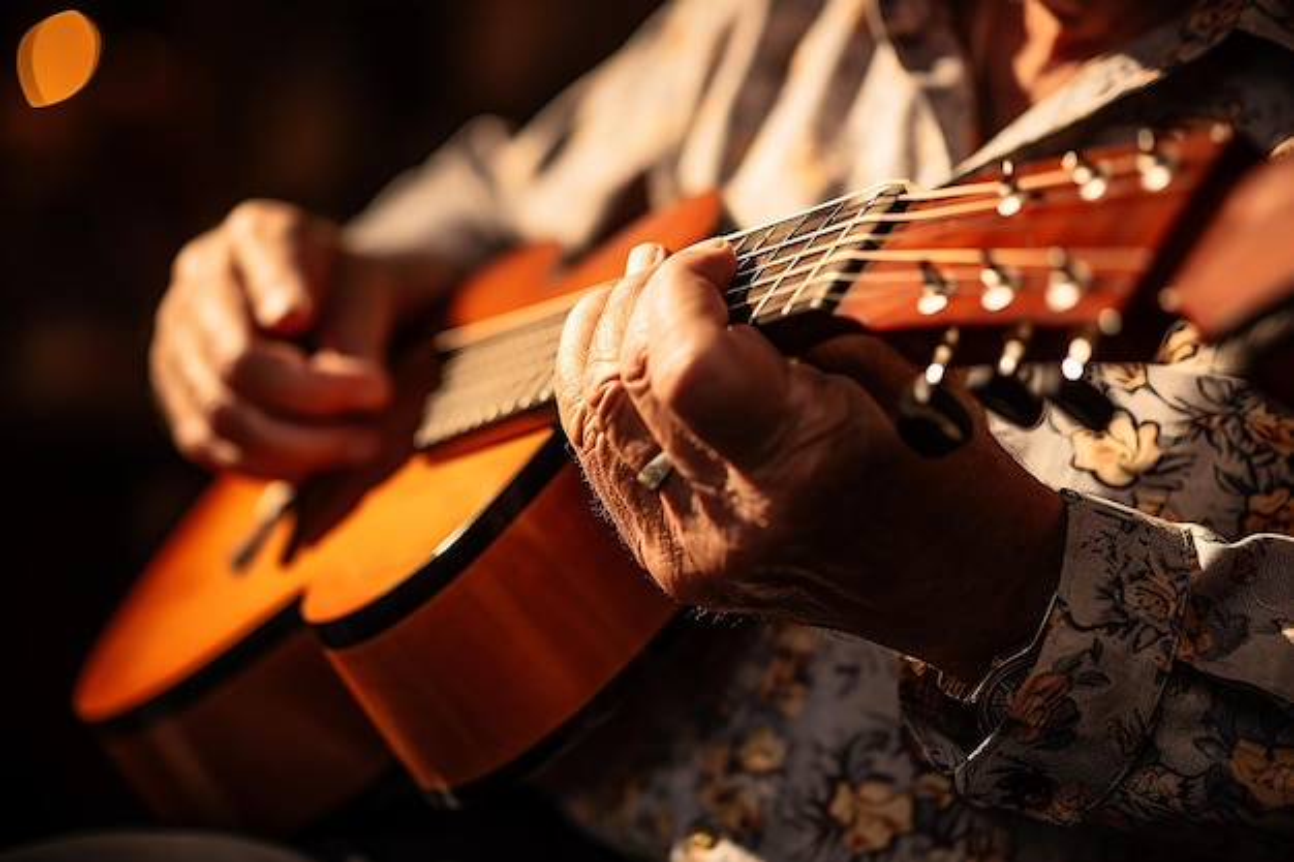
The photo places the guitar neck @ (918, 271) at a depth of 80.6cm.
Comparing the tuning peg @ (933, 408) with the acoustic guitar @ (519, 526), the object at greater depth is the acoustic guitar.
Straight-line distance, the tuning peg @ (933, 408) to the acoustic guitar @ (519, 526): 30.1cm.
